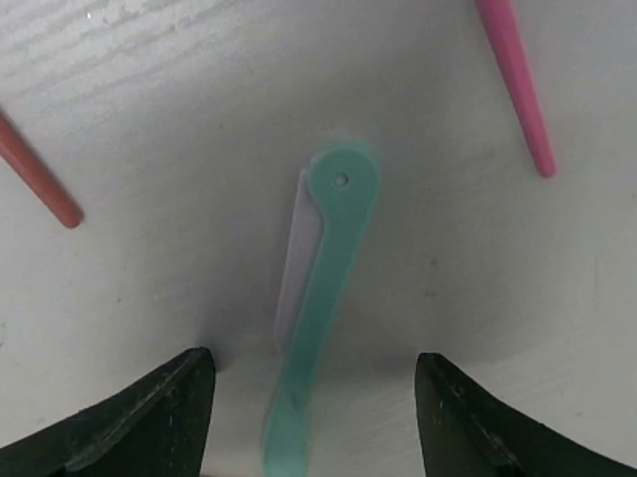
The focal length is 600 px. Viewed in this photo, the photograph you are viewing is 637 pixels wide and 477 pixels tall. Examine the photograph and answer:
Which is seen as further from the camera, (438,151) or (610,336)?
(610,336)

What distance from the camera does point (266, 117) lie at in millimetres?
122

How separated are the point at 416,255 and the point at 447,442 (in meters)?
0.044

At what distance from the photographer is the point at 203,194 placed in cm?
12.8

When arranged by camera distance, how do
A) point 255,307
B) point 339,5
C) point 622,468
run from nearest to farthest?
1. point 622,468
2. point 339,5
3. point 255,307

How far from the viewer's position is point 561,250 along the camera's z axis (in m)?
0.136

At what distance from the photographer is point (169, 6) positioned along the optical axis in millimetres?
113

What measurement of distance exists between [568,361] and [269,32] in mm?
107

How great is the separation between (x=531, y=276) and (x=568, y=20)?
0.182 ft

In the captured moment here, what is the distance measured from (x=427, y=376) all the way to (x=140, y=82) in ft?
0.278

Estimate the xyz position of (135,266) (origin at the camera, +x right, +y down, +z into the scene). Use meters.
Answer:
(-0.041, 0.006, 0.135)

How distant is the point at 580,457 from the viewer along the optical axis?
0.078 meters

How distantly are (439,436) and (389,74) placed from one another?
71mm

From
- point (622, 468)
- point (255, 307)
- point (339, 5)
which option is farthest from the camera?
point (255, 307)

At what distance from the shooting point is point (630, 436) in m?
0.162

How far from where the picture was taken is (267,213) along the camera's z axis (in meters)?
0.131

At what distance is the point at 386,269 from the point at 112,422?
2.70 inches

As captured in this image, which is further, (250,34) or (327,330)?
(327,330)

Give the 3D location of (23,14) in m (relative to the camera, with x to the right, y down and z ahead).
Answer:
(-0.053, -0.040, 0.113)

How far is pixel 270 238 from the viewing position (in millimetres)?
133

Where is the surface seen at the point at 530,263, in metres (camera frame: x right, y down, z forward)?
(0.049, 0.006, 0.138)

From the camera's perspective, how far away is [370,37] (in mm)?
116

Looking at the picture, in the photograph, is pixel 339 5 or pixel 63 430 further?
pixel 339 5
